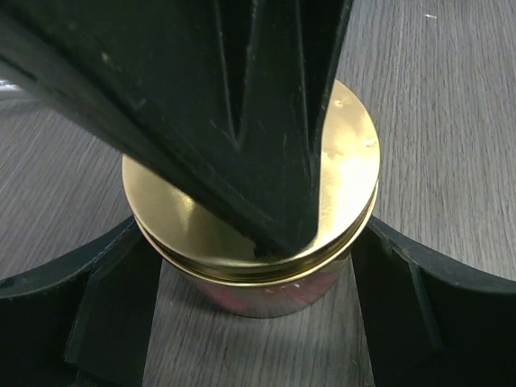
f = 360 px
Q1. Euclidean distance, fingertips → the gold tin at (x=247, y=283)? In mm, please.
A1. 53

